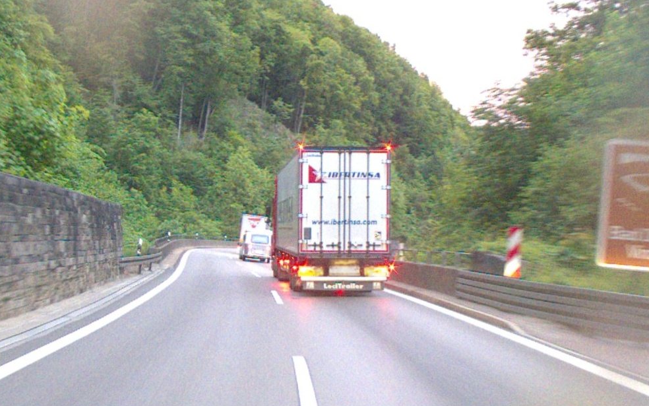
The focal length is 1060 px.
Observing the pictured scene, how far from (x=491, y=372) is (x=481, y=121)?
97.0 feet

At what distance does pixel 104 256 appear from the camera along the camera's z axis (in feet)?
106

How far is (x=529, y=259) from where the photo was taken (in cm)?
2371

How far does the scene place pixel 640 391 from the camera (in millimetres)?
11329

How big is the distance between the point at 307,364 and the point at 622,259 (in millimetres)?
9582

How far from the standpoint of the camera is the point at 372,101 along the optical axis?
28253mm

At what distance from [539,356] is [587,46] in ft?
141

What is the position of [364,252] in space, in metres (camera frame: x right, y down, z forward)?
(1.07, 1.26, 28.32)

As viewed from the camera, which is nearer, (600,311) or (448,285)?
(600,311)

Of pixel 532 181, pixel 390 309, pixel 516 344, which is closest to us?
pixel 516 344

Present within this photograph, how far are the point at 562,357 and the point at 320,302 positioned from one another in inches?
512

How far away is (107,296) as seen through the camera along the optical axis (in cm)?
2821

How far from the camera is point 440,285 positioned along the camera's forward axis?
3019cm

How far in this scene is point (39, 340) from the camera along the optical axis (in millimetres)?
16654

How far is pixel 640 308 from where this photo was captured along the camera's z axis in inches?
683

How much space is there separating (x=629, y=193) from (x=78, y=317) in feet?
36.8

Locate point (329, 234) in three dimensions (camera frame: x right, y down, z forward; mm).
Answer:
(139, 782, 28296)

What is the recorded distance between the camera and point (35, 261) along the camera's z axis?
21578 mm

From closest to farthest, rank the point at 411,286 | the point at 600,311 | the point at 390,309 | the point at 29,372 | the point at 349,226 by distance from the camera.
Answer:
the point at 29,372 < the point at 600,311 < the point at 390,309 < the point at 349,226 < the point at 411,286

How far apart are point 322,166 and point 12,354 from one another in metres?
14.8

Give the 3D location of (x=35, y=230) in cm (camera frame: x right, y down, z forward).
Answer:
(-592, 53, 2173)

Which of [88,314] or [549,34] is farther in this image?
[549,34]

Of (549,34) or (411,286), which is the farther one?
(549,34)
